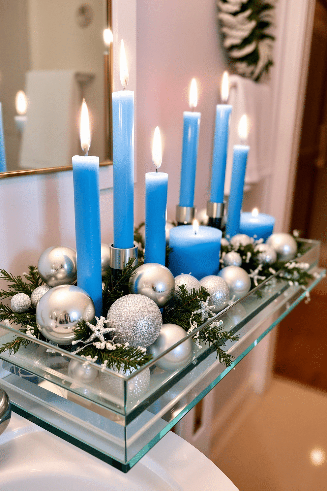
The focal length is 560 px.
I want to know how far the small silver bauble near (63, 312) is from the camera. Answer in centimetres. 68.5
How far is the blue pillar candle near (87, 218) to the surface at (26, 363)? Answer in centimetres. 20.7
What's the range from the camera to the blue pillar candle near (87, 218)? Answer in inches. 28.4
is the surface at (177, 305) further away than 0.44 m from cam yes
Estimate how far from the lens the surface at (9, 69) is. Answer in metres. 0.790
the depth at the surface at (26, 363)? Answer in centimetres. 73.1
